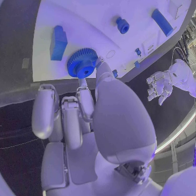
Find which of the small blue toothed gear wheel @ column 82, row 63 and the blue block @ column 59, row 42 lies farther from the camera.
Probably the small blue toothed gear wheel.
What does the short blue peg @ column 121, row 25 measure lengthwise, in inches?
Somewhere around 0.7 in.
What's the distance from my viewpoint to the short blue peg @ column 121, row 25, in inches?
About 2.6 in.
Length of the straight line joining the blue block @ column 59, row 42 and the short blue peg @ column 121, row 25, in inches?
About 2.6 in, straight-line.
